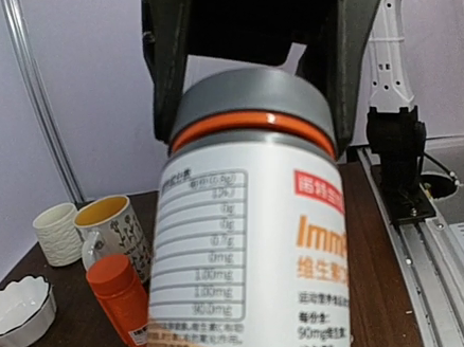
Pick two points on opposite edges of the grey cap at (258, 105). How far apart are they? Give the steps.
Physical span ~ 4.1 cm
Edge pixels: (180, 103), (328, 107)
Span in pixels = sqrt((328 - 180)**2 + (107 - 103)**2) = 148 px
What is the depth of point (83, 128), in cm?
83.0
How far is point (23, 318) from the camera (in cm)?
46.3
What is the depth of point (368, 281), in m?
0.402
